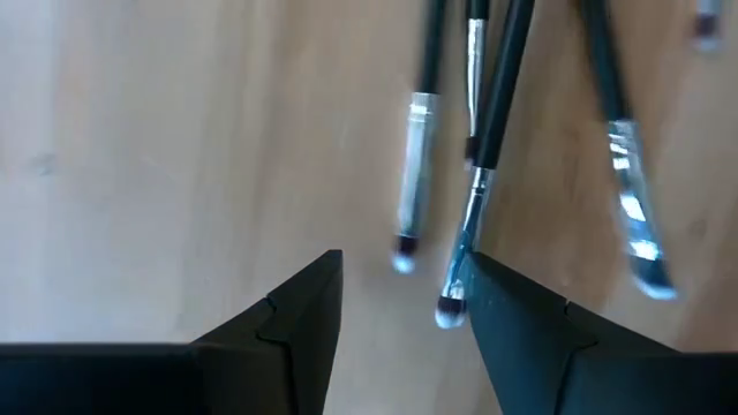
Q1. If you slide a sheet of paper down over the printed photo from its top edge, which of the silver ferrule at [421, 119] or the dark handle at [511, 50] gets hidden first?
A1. The dark handle

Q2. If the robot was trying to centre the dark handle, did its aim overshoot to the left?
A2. Yes

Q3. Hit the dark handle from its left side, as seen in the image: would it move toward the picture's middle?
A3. No

